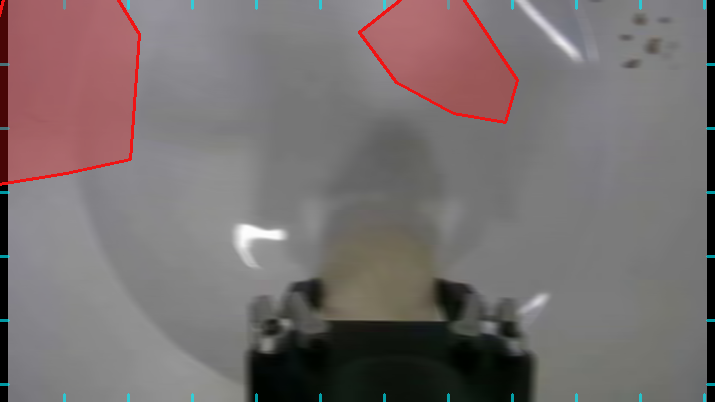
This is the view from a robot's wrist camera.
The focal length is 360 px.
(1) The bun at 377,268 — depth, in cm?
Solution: 22.8 centimeters
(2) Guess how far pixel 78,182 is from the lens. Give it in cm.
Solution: 22.4 centimeters
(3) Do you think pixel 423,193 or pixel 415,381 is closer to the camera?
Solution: Pixel 415,381
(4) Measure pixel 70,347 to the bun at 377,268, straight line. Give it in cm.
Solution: 20.9 centimeters
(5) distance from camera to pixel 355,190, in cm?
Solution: 23.5 centimeters
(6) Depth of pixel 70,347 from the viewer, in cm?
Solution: 23.6 centimeters
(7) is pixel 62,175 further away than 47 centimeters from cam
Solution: No
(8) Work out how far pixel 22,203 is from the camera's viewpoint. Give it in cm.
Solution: 22.4 centimeters
